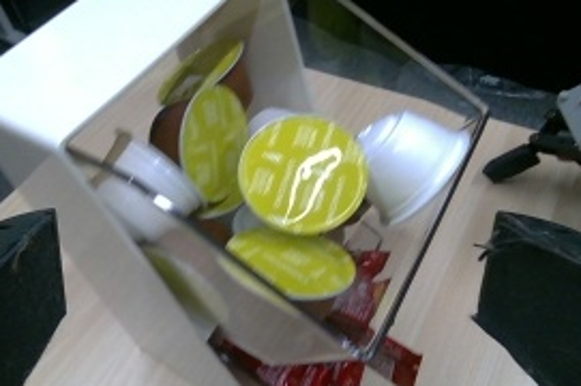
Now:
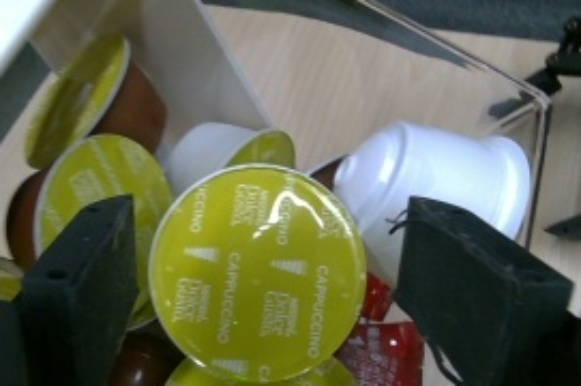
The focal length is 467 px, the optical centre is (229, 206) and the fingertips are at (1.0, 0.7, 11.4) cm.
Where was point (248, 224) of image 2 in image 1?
[302, 146]
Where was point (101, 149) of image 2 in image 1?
[220, 94]
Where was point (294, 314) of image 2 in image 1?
[321, 199]
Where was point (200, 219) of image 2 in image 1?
[275, 139]
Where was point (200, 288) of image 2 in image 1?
[268, 176]
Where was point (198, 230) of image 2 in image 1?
[273, 144]
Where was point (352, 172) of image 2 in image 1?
[366, 135]
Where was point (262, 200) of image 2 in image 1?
[313, 135]
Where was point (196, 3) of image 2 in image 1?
[290, 29]
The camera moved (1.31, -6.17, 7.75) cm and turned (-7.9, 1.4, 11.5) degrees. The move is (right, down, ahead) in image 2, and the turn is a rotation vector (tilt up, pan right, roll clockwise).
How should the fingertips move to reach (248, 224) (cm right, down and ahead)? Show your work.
Same point in image 1: (302, 146)
Lens distortion: small
Corrected for the turn = (302, 146) rotated by (7.9, -1.4, -11.5) degrees = (272, 67)
Shift in y = 67 - 224 = -157 px
Pixels from centre = 67 - 206 = -139 px
Depth = (focal length * move down - pixels from centre * move ahead) / shift = (467 * (-6.17) - (-139) * 7.75) / (-157) = (-2881.39 - (-1077.25)) / (-157) = -1804.14 / (-157) = 11.5 cm
Right of the camera = (x - centre x) * depth / focal length = (248 - 229) * 11.5 / 467 = 0.5 cm
Down from the camera = (y - centre y) * depth / focal length = (224 - 206) * 11.5 / 467 = 0.4 cm
Offset = (right, down, depth) - fingertips = (0.5, 0.4, 11.5) - (1.0, 0.7, 11.4) = (-0.5, -0.3, 0.1) cm
Would the fingertips close on that exact spot? yes
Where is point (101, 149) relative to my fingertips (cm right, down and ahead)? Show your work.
Same point in image 1: (220, 94)
Lens distortion: small
Corrected for the turn = (220, 94) rotated by (7.9, -1.4, -11.5) degrees = (178, 29)
Shift in y = 29 - 149 = -120 px
Pixels from centre = 29 - 206 = -177 px
Depth = (focal length * move down - pixels from centre * move ahead) / shift = (467 * (-6.17) - (-177) * 7.75) / (-120) = (-2881.39 - (-1371.75)) / (-120) = -1509.64 / (-120) = 12.6 cm
Right of the camera = (x - centre x) * depth / focal length = (101 - 229) * 12.6 / 467 = -3.5 cm
Down from the camera = (y - centre y) * depth / focal length = (149 - 206) * 12.6 / 467 = -1.5 cm
Offset = (right, down, depth) - fingertips = (-3.5, -1.5, 12.6) - (1.0, 0.7, 11.4) = (-4.5, -2.2, 1.2) cm
Would the fingertips close on that exact spot? no
